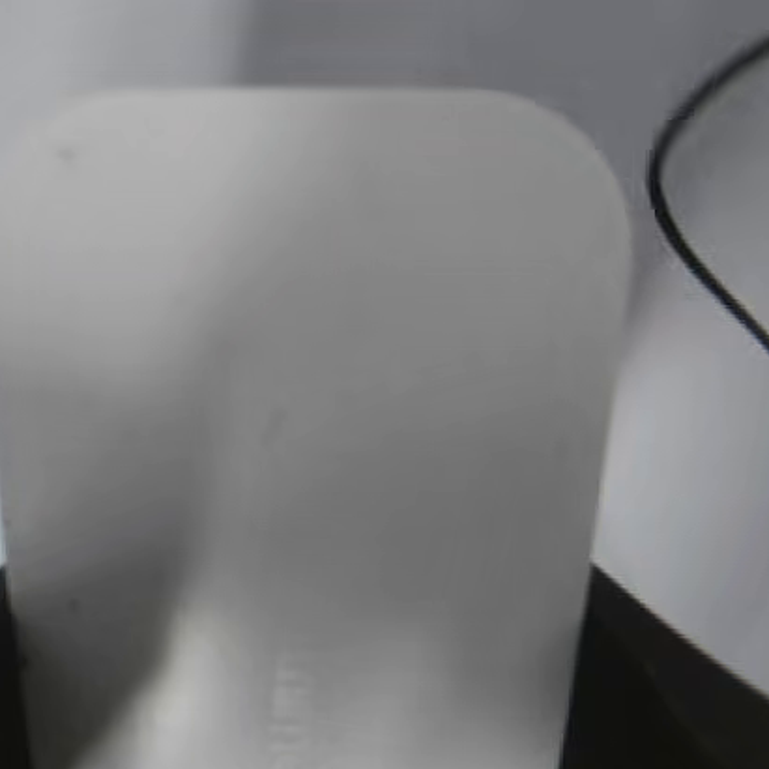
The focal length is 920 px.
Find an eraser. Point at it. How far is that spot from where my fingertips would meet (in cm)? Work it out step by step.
Where the fingertips would meet: pixel (290, 607), depth ≈ 12.1 cm
Eraser: pixel (298, 410), depth ≈ 9.0 cm
Forward = object depth − fingertip depth = 9.0 − 12.1 = -3.1 cm
Right of the fingertips ≈ 0.1 cm
Down from the fingertips ≈ -2.6 cm
Straight-line distance = √(forward² + right² + down²) = √((-3.1)² + 0.1² + (-2.6)²) = 4.0 cm
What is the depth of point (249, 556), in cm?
9.4
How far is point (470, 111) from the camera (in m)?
0.08
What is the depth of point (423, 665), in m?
0.10
